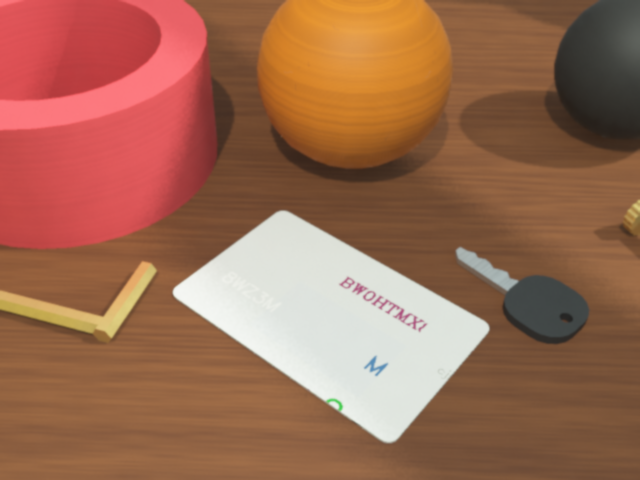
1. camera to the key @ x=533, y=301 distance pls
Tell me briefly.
Around 23 cm.
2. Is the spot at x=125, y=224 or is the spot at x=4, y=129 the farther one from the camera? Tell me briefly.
The spot at x=125, y=224, it's more distant.
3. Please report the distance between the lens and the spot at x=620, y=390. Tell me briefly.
The depth is 21 cm.
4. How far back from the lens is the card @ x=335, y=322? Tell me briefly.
It's about 22 cm away.
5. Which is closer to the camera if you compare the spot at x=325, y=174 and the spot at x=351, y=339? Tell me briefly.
Pretty sure it's the spot at x=351, y=339.
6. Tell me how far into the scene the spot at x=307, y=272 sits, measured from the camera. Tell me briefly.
24 cm, roughly.
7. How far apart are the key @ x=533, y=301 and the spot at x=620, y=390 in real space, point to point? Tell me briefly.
Looks like 4 cm.
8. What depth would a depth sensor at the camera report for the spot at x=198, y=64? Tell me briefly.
Its depth is about 25 cm.
